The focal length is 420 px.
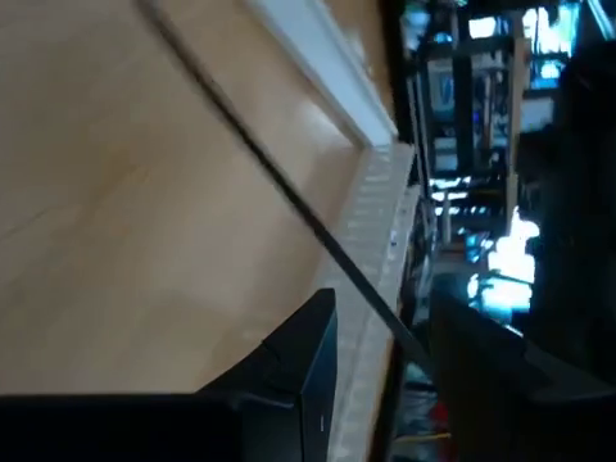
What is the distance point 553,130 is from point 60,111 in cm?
23.7

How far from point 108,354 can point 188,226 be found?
2.41 inches

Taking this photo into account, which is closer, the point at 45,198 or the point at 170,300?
the point at 45,198

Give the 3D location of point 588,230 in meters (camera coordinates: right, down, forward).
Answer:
(0.138, 0.000, 0.194)

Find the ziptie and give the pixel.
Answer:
(280, 182)

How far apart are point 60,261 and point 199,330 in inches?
3.10

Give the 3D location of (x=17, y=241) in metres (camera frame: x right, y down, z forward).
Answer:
(-0.081, 0.003, 0.122)

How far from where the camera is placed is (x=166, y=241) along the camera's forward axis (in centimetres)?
17.6

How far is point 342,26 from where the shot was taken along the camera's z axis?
1.078ft

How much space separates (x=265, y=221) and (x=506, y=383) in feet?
0.652

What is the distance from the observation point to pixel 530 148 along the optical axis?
0.228 metres

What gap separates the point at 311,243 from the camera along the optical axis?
0.309 metres

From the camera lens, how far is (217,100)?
0.199 metres

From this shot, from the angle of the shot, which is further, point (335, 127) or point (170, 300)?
point (335, 127)

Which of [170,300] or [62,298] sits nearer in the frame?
[62,298]

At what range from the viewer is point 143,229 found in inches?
6.49

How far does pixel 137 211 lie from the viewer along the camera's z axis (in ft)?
0.530

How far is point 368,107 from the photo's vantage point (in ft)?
1.139
